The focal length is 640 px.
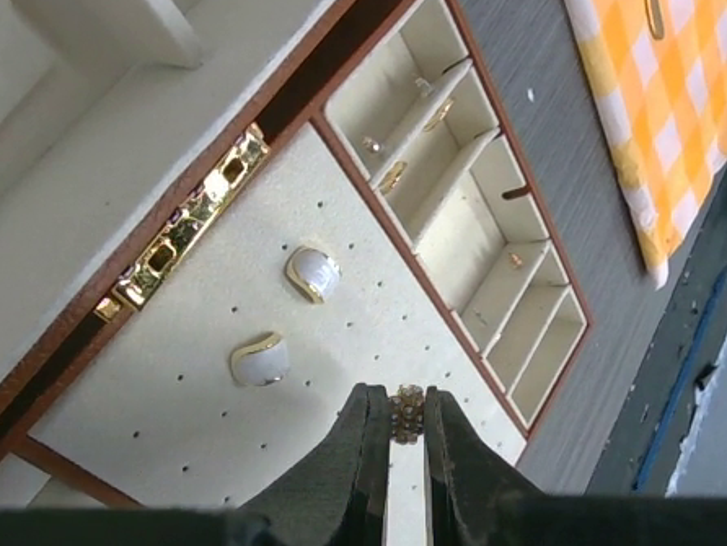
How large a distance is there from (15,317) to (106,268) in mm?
12

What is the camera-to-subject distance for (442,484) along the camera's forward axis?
0.278ft

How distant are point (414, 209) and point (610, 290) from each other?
0.555 feet

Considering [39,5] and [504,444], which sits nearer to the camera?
[39,5]

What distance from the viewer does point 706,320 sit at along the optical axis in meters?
0.42

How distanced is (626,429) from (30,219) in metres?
0.34

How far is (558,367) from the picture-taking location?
9.76 inches

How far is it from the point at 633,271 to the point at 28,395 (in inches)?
11.85

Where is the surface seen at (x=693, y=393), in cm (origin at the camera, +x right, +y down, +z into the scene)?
(23.0, 8.3, 42.2)

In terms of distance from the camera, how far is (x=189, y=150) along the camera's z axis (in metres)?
0.09

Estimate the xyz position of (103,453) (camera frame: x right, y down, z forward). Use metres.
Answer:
(-0.051, 0.035, 0.127)

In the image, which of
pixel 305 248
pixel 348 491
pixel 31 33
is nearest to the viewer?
pixel 348 491

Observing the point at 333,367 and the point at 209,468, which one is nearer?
the point at 209,468

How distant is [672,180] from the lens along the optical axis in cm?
34.1

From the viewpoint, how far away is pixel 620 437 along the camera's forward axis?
351mm

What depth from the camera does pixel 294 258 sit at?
0.15 m

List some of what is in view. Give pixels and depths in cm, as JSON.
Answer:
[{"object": "tray", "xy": [206, 416], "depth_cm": 14.1}]

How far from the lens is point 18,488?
0.12 meters
